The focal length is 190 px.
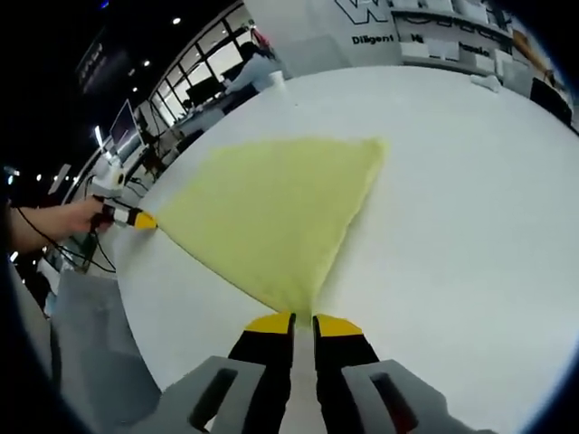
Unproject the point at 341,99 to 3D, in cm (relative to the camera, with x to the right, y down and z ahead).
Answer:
(9.4, -29.9, 36.7)

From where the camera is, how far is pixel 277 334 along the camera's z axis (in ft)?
0.270

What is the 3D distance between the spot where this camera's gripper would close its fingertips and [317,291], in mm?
11

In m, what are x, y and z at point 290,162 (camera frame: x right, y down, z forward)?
(-0.014, -0.088, 0.249)

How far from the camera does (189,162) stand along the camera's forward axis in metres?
0.468

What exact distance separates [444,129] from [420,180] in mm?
138

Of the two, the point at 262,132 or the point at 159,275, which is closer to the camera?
the point at 159,275

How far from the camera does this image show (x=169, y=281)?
0.651 ft

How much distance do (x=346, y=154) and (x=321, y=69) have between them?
1.141 m

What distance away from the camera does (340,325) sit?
0.090m

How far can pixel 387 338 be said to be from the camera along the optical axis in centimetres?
9.9

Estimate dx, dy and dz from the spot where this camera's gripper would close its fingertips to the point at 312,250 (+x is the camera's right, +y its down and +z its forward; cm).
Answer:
(-0.2, -3.6, 3.0)

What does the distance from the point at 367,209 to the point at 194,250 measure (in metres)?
0.204

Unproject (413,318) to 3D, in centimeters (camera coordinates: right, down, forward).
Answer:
(7.4, 6.0, 10.0)

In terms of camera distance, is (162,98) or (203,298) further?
(162,98)

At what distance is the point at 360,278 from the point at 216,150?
442mm

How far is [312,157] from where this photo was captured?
23.9 cm

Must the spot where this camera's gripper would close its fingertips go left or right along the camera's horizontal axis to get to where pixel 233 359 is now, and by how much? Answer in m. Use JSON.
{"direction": "left", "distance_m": 0.039}

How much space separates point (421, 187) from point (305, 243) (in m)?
0.125

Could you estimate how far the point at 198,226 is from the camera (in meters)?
0.241

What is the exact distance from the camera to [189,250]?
21.6cm

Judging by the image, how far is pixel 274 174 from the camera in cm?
24.4

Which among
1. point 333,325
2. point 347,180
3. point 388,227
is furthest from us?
point 347,180

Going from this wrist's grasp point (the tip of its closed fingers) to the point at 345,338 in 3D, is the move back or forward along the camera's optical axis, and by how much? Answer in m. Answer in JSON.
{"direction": "back", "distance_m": 0.049}

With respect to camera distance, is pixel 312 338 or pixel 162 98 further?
pixel 162 98

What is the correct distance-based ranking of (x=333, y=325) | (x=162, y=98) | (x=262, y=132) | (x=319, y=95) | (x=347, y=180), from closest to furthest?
(x=333, y=325)
(x=347, y=180)
(x=262, y=132)
(x=319, y=95)
(x=162, y=98)

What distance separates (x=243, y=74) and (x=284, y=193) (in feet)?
6.927
